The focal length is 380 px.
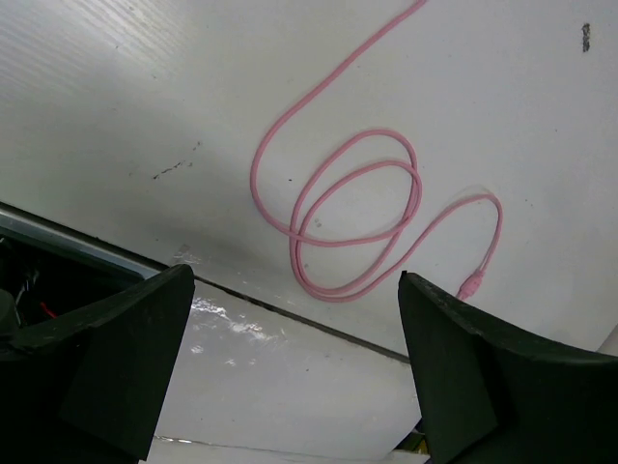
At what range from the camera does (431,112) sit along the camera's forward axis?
331mm

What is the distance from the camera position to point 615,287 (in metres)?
0.626

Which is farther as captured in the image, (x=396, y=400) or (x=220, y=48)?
(x=396, y=400)

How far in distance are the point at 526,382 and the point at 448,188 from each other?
13.30 inches

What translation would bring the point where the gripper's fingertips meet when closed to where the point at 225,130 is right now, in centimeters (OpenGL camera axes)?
(-5.2, 8.9, -11.2)

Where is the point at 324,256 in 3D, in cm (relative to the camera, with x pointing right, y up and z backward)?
(1.4, -1.9, -34.0)

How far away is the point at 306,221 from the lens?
12.43 inches

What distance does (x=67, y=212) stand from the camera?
0.238 m

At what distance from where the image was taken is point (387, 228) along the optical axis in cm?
36.0

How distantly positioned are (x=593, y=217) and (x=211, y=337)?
1.713 ft

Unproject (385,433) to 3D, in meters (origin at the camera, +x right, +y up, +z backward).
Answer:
(0.098, -0.254, -0.483)

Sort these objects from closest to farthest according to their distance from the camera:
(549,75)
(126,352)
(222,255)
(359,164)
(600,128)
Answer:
(126,352) → (222,255) → (359,164) → (549,75) → (600,128)

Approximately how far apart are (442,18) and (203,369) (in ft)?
1.151

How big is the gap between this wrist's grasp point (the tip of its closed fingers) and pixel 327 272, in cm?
20.0

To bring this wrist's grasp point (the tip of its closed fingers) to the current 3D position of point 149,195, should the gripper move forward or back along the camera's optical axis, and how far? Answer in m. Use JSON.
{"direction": "forward", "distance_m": 0.107}

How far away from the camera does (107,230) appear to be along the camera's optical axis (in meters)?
0.253

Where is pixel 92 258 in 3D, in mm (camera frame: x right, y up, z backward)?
(-147, -16, -255)

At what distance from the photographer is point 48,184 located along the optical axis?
22.8 centimetres

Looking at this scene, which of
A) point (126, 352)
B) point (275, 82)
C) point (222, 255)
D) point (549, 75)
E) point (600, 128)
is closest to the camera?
point (126, 352)

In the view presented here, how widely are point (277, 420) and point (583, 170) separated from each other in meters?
0.466

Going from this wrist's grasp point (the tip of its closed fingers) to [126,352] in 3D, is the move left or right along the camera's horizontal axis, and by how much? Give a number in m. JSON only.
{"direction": "left", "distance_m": 0.041}

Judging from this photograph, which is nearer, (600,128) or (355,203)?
(355,203)

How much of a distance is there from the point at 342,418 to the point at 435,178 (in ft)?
0.935

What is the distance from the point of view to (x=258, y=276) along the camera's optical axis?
318 mm

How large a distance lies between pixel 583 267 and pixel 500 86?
0.353 meters

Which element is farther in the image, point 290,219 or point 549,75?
point 549,75

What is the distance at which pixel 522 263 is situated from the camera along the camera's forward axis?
0.481 meters
